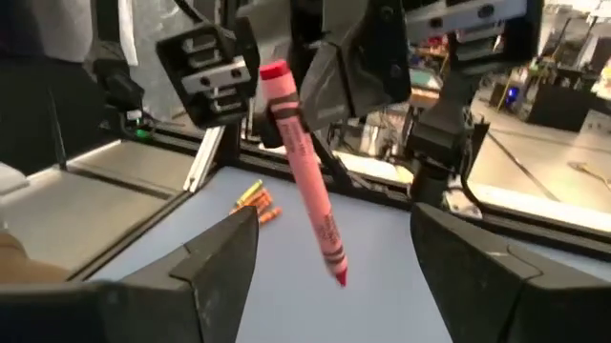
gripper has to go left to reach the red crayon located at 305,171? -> yes
